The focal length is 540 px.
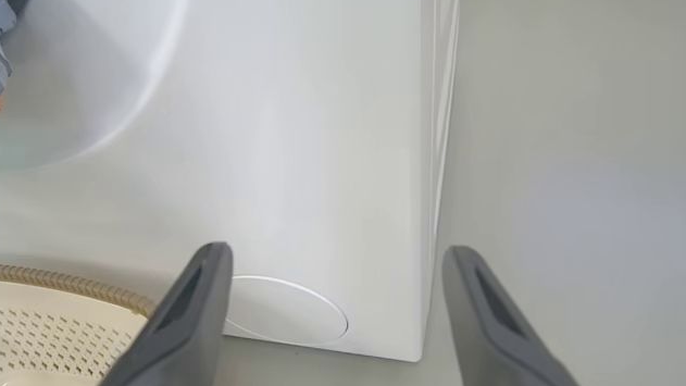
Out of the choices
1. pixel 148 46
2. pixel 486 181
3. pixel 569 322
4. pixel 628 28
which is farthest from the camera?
pixel 628 28

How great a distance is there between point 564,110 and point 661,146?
103 mm

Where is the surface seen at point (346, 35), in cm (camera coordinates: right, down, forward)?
(0.1, -5.9, 19.6)

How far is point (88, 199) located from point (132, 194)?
0.117ft

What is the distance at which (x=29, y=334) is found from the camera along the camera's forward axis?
42.4 centimetres

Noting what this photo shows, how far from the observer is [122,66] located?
0.25m

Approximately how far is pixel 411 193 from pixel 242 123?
3.43 inches

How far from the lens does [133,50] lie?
0.24 m

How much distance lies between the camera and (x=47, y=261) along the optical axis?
0.41m

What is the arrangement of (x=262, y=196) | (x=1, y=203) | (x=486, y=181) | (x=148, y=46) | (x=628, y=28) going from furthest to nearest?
(x=628, y=28) → (x=486, y=181) → (x=1, y=203) → (x=262, y=196) → (x=148, y=46)

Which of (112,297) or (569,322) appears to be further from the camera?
(569,322)

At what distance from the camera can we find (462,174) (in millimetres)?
559

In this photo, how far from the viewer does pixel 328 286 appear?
34.5 centimetres

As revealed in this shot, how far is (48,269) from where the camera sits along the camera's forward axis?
1.363ft

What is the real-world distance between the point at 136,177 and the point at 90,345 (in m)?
0.20

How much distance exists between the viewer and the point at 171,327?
0.08 metres

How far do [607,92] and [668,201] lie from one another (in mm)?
165

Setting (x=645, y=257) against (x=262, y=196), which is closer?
(x=262, y=196)

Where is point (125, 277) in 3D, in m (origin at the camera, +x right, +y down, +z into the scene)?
(-0.165, 0.065, 0.399)

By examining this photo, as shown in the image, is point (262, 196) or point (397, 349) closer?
point (262, 196)

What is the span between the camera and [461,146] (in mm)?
586

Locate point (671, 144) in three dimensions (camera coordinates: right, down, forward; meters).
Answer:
(0.341, -0.051, 0.558)

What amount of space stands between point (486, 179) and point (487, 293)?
0.48m
